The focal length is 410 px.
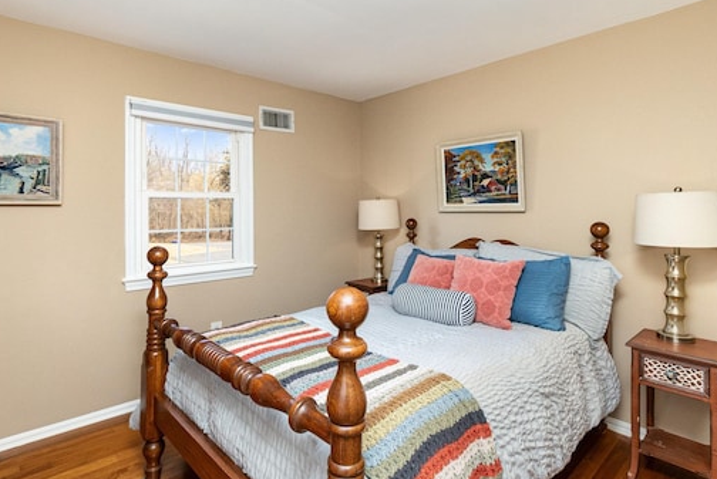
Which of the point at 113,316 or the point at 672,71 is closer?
the point at 672,71

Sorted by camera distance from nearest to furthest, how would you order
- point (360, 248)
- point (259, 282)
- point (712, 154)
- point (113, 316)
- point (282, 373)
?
point (282, 373) < point (712, 154) < point (113, 316) < point (259, 282) < point (360, 248)

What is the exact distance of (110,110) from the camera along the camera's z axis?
263cm

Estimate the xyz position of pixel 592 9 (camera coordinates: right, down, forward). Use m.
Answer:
(1.31, -1.30, 2.25)

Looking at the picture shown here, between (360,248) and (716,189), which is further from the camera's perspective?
(360,248)

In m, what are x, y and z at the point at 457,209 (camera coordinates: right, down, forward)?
(0.80, -0.25, 3.36)

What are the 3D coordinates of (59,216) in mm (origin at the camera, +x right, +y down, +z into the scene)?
(-1847, -145, 2496)

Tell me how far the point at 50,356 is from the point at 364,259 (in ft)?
8.63

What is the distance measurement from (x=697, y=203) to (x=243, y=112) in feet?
9.82

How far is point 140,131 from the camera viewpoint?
2811 mm

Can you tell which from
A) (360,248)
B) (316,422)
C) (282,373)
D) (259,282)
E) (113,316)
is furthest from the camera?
(360,248)

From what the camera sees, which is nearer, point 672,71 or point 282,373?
point 282,373

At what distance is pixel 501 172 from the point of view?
3.05 metres

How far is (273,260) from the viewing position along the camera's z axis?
3.55m

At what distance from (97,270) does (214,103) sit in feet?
4.80

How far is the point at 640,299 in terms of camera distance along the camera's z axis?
2.51 metres

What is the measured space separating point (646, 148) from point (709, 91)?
1.28 ft

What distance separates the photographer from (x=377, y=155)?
400 cm

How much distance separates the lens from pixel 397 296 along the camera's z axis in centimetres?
266

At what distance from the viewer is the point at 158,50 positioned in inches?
109

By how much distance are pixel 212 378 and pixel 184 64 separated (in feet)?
7.55

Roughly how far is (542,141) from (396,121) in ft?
4.59

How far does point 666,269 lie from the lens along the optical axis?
7.65 feet
